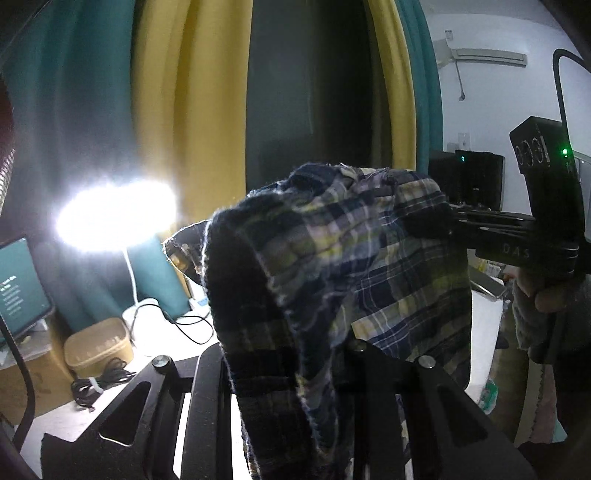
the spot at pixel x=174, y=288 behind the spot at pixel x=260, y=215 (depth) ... 0.369 metres
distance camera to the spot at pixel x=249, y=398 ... 0.060 metres
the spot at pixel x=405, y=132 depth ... 0.709 metres
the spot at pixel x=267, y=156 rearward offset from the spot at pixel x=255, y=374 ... 0.580 metres
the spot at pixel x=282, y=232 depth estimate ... 0.062 metres
